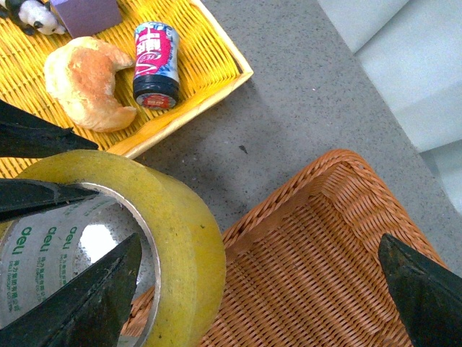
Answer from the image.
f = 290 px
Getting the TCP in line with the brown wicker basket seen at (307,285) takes 76 mm right and 194 mm down.
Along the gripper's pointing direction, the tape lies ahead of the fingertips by 10 mm.
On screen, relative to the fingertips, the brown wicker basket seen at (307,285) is lower.
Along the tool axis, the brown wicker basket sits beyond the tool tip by 141 mm.
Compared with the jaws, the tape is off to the left.
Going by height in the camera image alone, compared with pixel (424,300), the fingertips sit higher.
